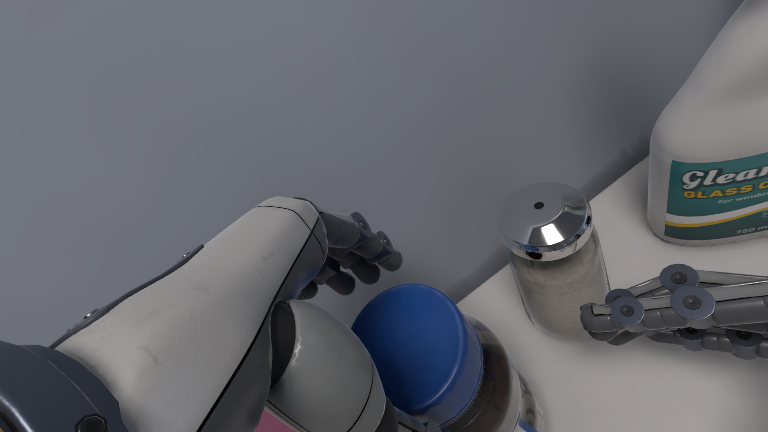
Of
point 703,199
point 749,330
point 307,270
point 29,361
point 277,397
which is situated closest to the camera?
point 29,361

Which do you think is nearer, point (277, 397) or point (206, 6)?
point (277, 397)

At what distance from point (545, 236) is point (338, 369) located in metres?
0.160

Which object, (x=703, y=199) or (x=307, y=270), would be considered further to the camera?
(x=703, y=199)

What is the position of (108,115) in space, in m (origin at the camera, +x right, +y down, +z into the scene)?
(-0.132, -0.048, 0.176)

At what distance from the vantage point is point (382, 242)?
7.84 inches

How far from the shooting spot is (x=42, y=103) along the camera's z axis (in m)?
0.164

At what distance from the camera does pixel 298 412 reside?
9.4 centimetres

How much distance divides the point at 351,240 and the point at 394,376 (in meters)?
0.065

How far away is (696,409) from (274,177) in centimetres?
30.7

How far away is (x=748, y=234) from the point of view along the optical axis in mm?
271

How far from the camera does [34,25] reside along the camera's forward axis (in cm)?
15.0

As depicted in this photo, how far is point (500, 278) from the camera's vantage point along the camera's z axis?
0.353 meters

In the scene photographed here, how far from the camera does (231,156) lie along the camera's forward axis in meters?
0.210

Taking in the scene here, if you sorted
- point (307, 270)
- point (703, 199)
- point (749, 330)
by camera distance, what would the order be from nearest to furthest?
point (307, 270), point (749, 330), point (703, 199)

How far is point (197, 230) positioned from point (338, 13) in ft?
0.494

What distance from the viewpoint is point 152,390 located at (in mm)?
63

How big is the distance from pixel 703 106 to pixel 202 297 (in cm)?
27.3

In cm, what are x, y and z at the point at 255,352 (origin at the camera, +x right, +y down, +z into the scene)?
(-2.8, 3.0, 8.0)

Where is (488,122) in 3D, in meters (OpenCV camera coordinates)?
(0.079, -0.070, 0.276)

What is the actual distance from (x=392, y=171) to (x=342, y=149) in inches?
1.71

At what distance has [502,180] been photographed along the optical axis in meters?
0.317

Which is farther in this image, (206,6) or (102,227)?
(102,227)
